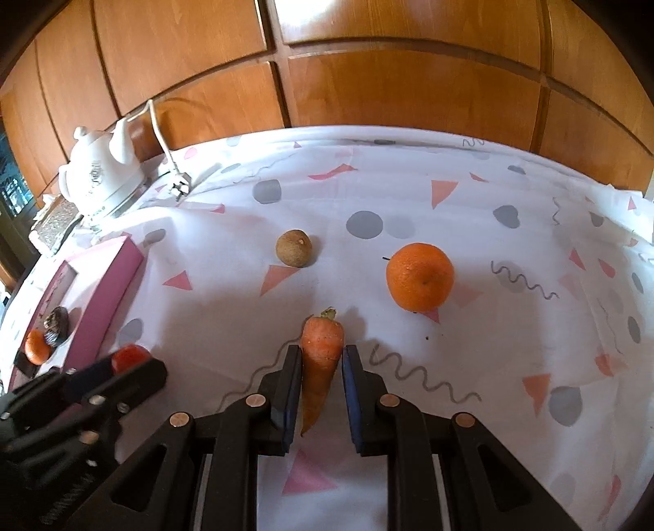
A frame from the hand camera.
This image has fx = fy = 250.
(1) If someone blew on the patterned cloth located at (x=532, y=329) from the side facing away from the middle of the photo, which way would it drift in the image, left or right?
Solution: left
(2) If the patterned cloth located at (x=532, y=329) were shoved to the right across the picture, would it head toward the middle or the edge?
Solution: the edge
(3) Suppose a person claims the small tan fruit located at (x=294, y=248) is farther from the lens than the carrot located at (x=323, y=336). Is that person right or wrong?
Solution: right
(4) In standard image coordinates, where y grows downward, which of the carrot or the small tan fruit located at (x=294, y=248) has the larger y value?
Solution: the carrot
